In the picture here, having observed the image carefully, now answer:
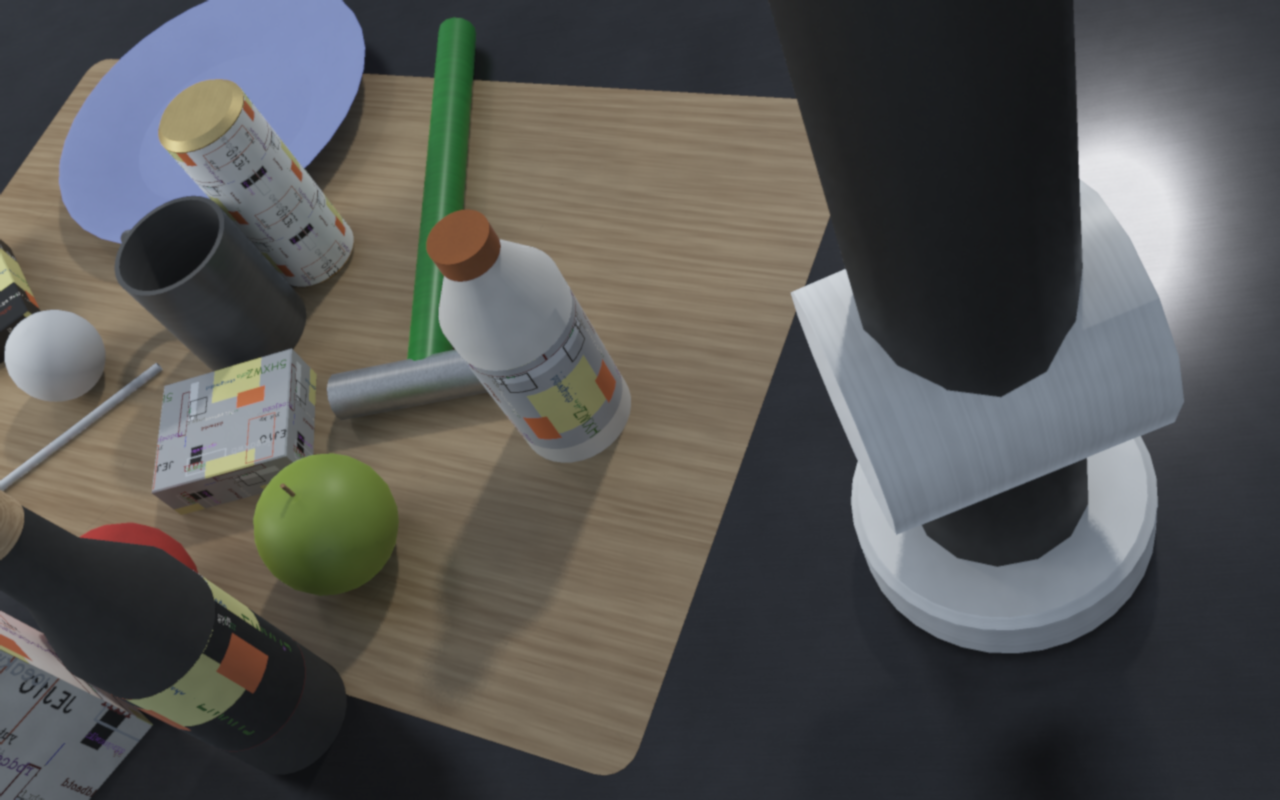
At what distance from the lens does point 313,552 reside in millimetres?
618

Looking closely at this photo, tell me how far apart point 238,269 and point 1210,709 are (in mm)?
538

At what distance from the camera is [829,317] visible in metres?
0.435

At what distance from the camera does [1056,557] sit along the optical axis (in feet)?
1.727

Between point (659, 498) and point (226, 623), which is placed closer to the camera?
point (226, 623)

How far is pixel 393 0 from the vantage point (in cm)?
92.2

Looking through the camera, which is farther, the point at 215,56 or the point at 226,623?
the point at 215,56

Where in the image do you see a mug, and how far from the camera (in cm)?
(217, 295), 71.3 cm

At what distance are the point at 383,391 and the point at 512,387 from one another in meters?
0.125

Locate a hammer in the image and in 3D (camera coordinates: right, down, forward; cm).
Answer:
(441, 197), at (-11.9, -12.1, 76.4)

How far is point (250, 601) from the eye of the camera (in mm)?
684

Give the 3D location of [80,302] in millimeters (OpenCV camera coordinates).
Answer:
(-375, -65, 854)

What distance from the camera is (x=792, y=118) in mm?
744

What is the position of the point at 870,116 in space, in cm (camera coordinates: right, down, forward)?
(5.7, -7.1, 31.8)

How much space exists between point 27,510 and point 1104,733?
0.429 m

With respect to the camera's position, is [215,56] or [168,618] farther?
[215,56]

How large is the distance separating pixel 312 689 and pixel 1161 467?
0.404 meters

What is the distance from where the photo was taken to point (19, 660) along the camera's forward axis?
58.1 centimetres

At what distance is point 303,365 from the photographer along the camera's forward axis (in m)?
0.740
